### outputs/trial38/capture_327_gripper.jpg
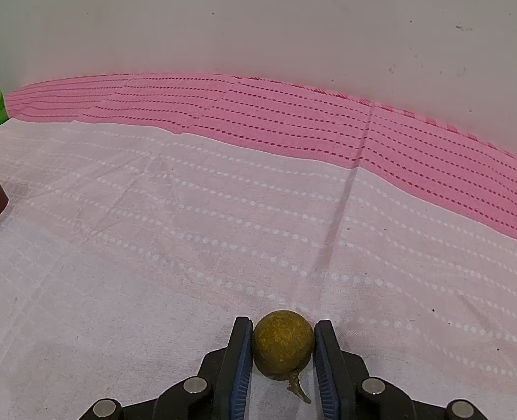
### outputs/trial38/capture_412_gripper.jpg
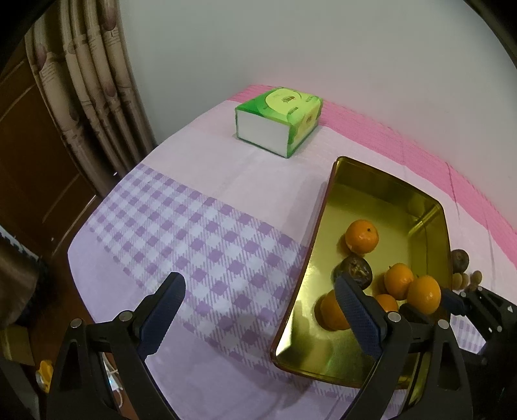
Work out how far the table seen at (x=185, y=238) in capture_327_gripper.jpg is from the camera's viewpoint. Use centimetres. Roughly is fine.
I'd estimate 17 cm.

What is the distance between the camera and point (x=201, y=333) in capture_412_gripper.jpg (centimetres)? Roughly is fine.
I'd say 17 cm.

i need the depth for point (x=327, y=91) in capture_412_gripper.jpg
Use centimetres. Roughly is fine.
Maybe 41 cm.

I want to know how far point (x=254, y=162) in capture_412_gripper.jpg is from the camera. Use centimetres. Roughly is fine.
29 cm.

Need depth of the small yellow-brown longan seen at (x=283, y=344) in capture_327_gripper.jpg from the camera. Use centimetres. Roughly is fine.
Depth: 10 cm.

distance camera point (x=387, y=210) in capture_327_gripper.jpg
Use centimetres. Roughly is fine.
20 cm.

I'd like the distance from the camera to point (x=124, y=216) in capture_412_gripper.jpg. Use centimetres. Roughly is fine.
The camera is 24 cm from point (x=124, y=216) in capture_412_gripper.jpg.

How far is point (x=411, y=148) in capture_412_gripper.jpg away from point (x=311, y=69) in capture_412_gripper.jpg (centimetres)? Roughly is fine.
They're about 31 cm apart.

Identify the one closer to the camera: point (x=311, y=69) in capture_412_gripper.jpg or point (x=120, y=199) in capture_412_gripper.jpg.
point (x=120, y=199) in capture_412_gripper.jpg

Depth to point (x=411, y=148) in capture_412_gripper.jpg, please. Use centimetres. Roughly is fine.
Roughly 35 cm.

